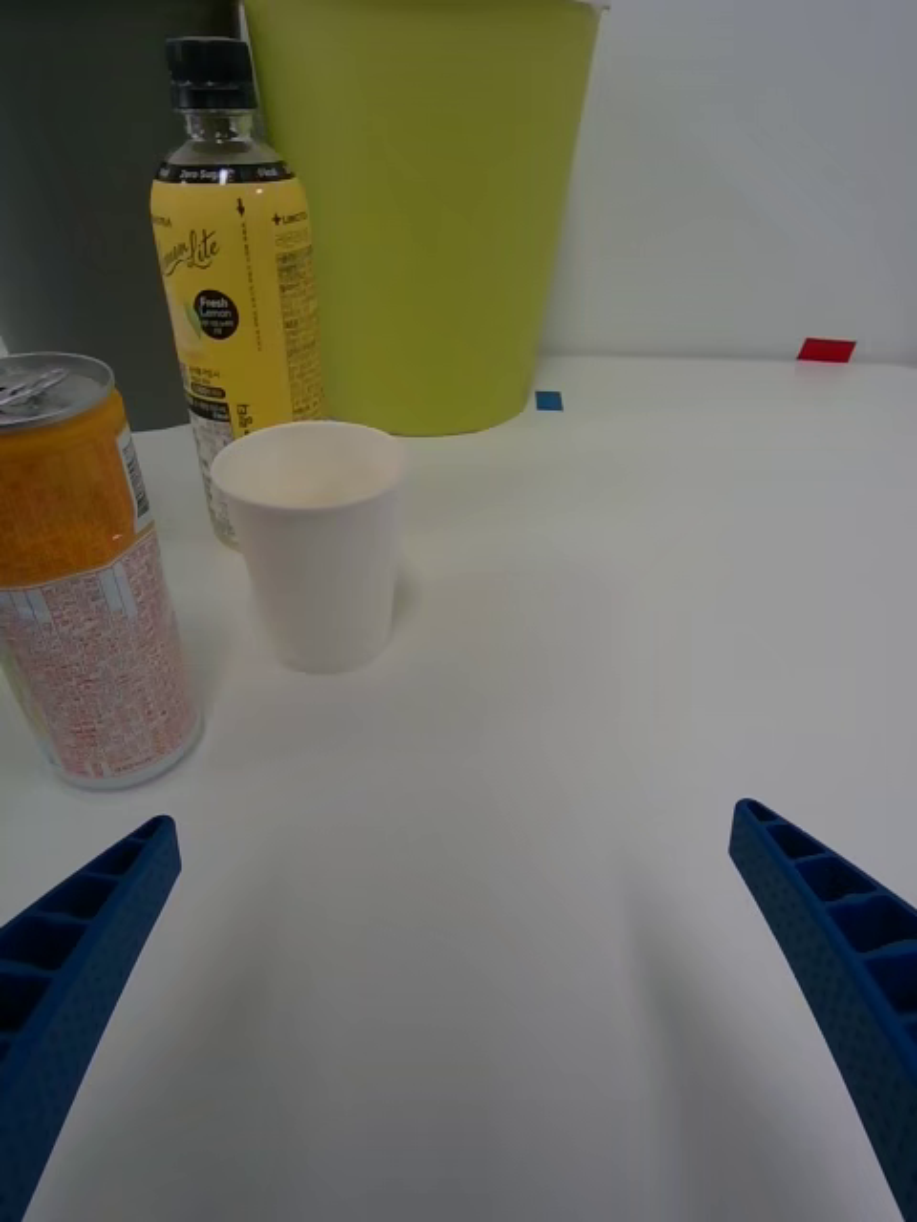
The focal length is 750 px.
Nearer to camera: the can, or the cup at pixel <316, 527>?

The can

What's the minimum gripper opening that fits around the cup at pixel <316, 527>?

About 2.2 inches

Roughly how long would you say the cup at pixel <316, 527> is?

About 3.9 inches

